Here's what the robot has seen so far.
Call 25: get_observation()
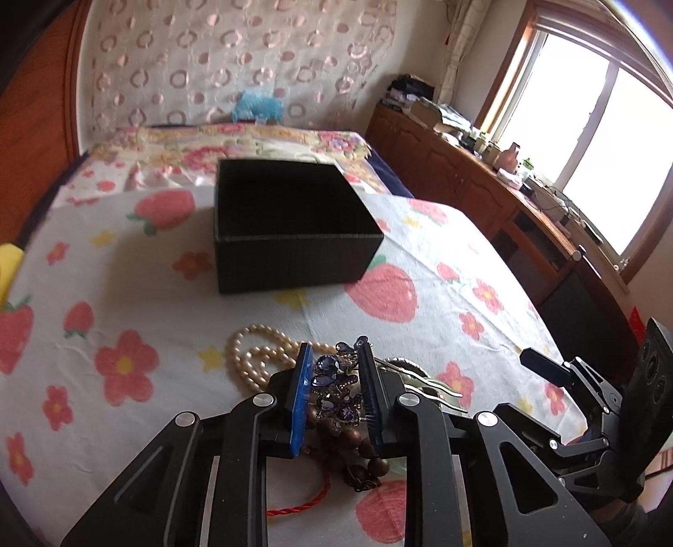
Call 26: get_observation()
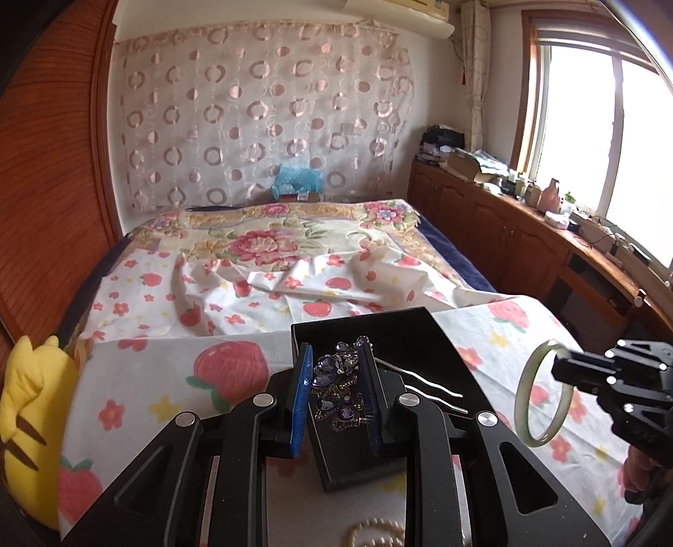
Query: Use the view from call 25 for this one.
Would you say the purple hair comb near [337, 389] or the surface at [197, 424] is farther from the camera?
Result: purple hair comb near [337, 389]
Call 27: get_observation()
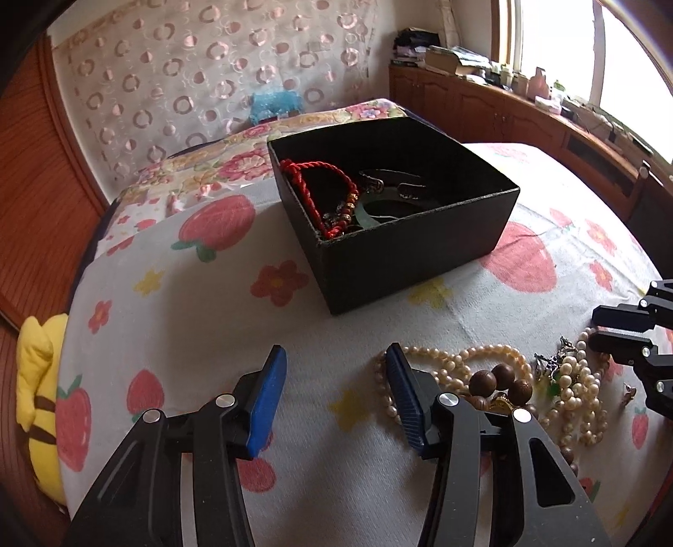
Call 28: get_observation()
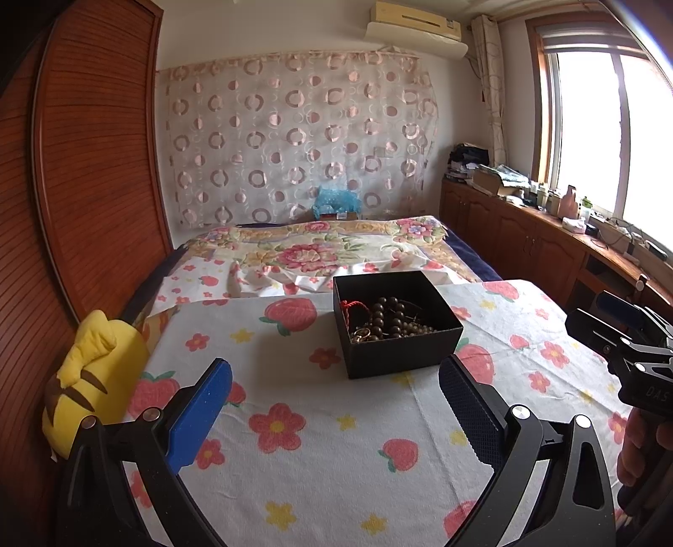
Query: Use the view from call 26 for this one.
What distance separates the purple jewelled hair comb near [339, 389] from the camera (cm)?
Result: 11.6
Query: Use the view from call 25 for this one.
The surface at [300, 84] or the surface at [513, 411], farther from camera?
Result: surface at [300, 84]
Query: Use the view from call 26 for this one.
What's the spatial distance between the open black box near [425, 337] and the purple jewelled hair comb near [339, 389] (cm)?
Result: 13.9
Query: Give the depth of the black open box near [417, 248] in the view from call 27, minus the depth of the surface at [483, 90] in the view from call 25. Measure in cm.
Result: -116.9
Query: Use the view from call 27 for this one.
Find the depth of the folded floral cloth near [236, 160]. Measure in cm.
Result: 91.0
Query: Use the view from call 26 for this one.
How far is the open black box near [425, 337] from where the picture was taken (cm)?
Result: 22.8
